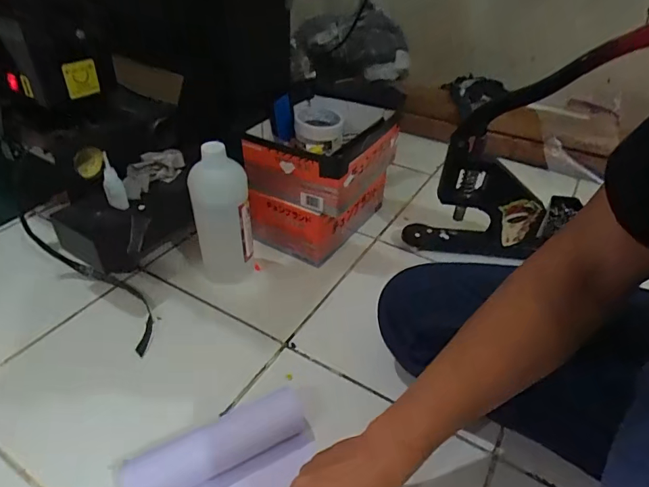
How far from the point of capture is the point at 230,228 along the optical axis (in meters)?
0.70

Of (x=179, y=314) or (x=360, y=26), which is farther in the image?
(x=360, y=26)

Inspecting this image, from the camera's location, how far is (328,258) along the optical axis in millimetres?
778

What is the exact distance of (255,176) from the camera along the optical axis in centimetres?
72.5

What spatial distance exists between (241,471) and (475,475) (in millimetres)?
264

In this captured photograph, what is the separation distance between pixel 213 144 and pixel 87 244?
0.22m

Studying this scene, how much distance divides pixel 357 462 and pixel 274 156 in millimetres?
451

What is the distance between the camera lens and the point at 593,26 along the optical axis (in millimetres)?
1435

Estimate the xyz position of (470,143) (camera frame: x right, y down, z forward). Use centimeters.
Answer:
(22.8, -15.6, 68.5)

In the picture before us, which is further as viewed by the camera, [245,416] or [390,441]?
[245,416]

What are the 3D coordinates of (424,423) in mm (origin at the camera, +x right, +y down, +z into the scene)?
(90, 163, 397)

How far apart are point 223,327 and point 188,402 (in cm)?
13.0

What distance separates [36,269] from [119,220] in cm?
23.3

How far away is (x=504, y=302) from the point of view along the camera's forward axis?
1.281 feet

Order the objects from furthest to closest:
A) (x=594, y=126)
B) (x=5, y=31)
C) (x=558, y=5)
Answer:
(x=558, y=5), (x=594, y=126), (x=5, y=31)

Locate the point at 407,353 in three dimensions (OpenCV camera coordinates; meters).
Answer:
(0.098, 0.129, 0.514)

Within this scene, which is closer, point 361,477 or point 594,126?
point 361,477

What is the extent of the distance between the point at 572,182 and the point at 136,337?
1.00 m

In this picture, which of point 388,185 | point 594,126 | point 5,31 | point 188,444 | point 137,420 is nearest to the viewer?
point 188,444

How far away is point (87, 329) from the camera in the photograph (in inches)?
25.12

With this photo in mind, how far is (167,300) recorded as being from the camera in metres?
0.69

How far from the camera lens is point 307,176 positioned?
674 mm

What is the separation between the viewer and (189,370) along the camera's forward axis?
2.155ft
